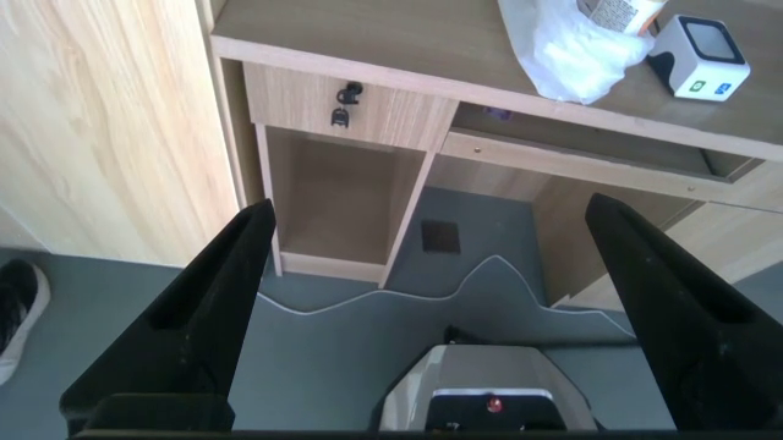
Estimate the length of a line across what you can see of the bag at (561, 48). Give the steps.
Physical size: about 17.8 cm
Endpoints: (504, 22), (623, 78)
Apparent size = sqrt((623 - 504)^2 + (78 - 22)^2) = 132 px
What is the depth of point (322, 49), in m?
0.500
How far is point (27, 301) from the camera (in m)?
0.899
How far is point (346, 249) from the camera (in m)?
1.010
